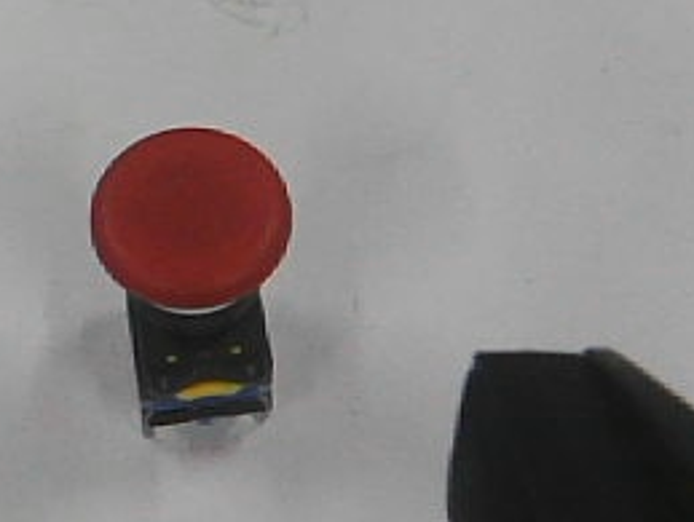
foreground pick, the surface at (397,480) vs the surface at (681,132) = The surface at (397,480)
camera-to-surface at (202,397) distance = 282 millimetres
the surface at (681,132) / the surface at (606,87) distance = 22 millimetres
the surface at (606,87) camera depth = 366 millimetres
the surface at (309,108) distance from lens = 353 millimetres
